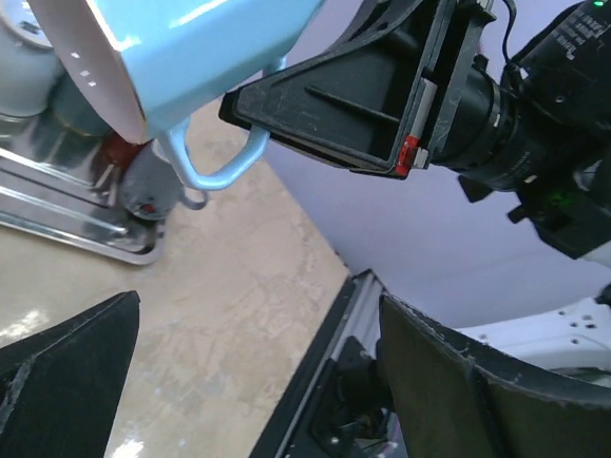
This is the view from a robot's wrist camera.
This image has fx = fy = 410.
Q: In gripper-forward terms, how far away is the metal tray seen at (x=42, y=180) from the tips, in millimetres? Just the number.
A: 245
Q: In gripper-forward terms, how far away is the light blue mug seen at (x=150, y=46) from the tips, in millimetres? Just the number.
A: 43
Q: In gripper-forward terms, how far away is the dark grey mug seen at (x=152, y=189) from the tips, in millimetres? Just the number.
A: 259
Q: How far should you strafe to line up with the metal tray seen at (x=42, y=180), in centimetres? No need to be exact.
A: 24 to the left
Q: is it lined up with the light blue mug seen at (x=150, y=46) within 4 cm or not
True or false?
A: false
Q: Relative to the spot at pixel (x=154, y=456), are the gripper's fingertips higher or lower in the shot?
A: higher
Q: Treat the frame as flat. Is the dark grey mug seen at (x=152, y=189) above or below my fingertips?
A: above
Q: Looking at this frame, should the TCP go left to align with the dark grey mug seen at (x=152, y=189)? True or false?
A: true
